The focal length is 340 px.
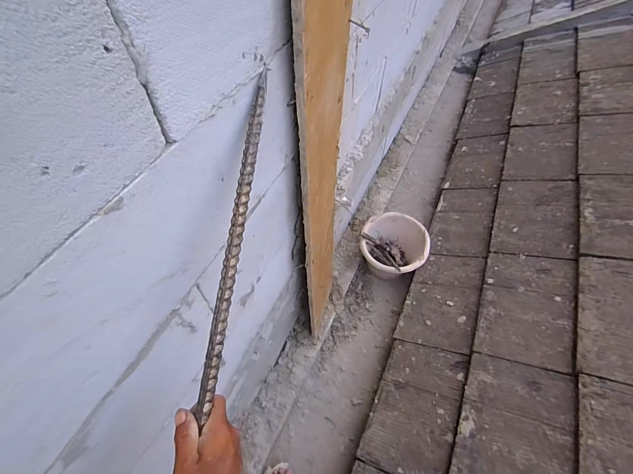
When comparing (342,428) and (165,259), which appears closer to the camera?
(165,259)

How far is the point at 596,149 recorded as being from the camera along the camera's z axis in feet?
4.449

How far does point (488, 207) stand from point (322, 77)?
1139 mm

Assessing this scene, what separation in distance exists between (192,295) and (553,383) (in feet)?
3.172

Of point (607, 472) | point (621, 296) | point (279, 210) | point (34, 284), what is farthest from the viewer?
point (621, 296)

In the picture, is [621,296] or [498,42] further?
[498,42]

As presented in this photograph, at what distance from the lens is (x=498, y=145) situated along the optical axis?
5.378 ft

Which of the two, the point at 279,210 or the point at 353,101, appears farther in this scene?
the point at 353,101

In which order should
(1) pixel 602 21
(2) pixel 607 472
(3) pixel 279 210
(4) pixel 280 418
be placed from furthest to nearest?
(1) pixel 602 21
(4) pixel 280 418
(2) pixel 607 472
(3) pixel 279 210

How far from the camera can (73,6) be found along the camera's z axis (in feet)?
0.715

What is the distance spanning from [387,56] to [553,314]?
956 mm

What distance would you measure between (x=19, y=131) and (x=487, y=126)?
1983mm

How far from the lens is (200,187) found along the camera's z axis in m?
0.408

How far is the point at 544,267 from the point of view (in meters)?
1.138

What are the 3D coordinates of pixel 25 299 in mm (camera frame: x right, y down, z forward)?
(-226, 48, 263)

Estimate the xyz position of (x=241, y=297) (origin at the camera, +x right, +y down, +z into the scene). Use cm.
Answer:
(-14.6, 11.9, 66.1)

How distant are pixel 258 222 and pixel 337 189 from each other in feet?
1.612

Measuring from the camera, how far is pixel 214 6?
1.079 feet

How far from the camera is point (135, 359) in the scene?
42.1cm

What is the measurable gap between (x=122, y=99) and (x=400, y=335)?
1142 mm

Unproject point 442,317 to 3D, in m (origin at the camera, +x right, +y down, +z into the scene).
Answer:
(0.444, 0.285, 1.193)

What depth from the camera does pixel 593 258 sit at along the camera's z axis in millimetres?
1071

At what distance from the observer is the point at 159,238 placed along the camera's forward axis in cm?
37.4
